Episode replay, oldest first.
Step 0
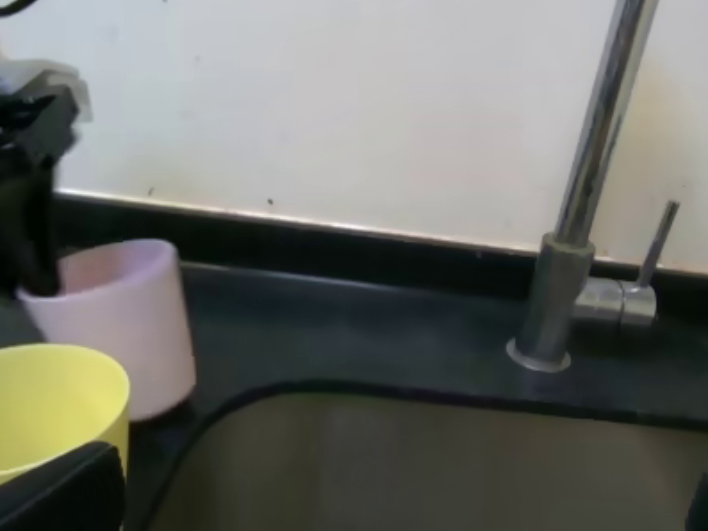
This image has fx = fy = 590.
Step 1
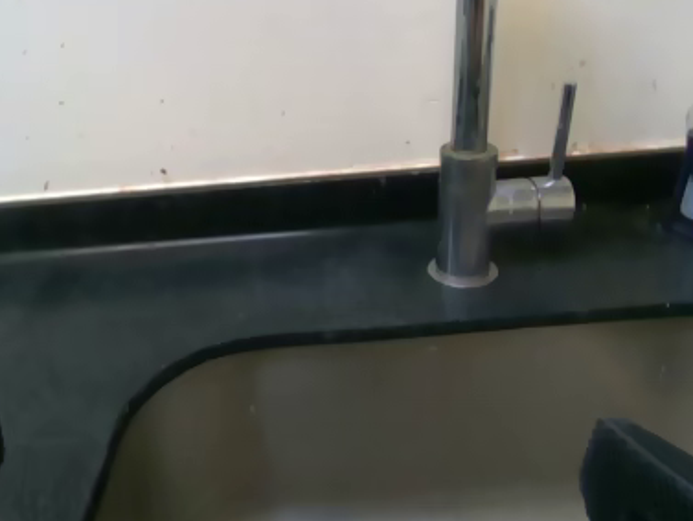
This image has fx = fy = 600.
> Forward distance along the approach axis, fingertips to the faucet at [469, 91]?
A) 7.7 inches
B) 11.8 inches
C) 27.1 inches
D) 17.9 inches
B
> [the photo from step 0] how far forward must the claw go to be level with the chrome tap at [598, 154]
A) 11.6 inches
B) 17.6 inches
A
